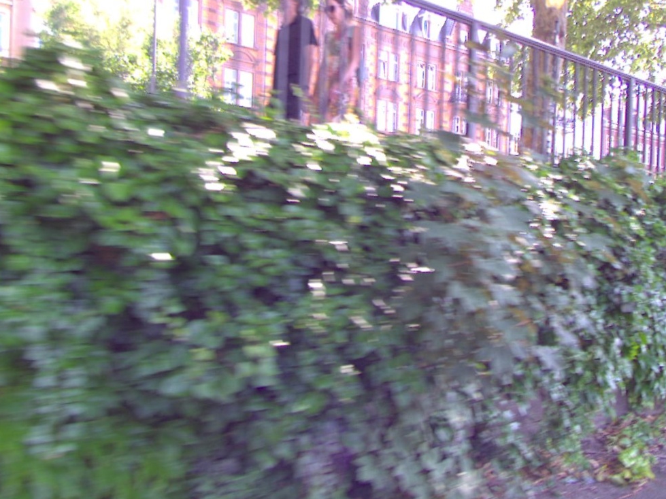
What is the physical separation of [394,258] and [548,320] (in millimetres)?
1750

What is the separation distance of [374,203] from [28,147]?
1.32 meters

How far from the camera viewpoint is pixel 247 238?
262 centimetres

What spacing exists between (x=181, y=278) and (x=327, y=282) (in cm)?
59

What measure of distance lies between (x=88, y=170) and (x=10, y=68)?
18.9 inches

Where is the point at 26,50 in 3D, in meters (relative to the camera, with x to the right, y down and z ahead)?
(-1.11, -0.70, 2.52)

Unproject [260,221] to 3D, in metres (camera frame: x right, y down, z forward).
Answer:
(-0.28, -0.11, 2.67)

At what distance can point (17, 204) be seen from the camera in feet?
7.63

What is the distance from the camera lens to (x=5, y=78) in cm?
252

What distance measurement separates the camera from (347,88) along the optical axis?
3.66 m

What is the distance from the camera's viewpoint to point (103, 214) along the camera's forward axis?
2.39 m

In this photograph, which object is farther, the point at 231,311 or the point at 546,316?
the point at 546,316

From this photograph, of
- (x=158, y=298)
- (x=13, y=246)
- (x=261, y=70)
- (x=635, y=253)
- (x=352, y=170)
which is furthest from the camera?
(x=635, y=253)

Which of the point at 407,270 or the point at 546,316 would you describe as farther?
the point at 546,316

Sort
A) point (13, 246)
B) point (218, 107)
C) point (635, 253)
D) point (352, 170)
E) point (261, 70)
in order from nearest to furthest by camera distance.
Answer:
point (13, 246)
point (218, 107)
point (352, 170)
point (261, 70)
point (635, 253)

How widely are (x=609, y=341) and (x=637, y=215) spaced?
0.83 m

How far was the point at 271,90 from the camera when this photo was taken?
309 cm

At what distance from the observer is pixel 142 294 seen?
2457mm

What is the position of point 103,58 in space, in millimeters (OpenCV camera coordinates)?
(-879, -706, 2643)

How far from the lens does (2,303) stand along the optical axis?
209 cm

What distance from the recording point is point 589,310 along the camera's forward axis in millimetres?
4088

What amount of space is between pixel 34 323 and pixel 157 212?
1.83ft

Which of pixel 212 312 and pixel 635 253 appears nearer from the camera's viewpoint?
pixel 212 312
